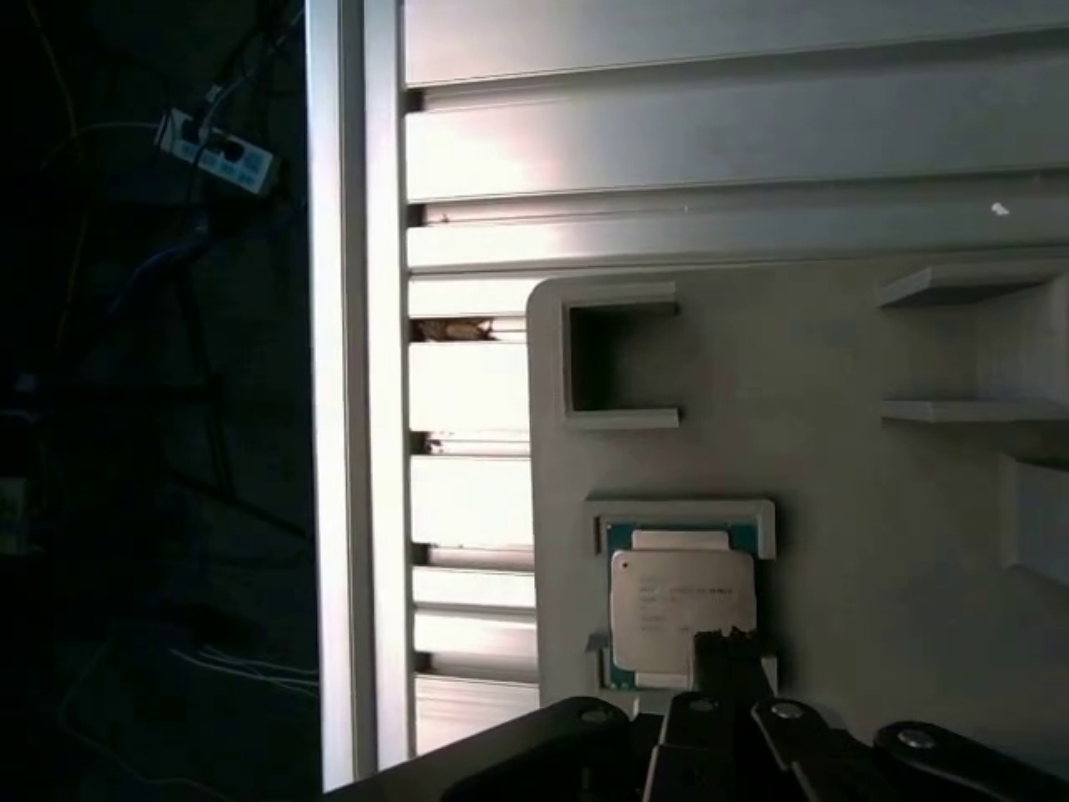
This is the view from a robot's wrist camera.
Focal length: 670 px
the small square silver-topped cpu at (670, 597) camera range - 0.197 meters
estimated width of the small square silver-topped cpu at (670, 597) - 0.042 meters
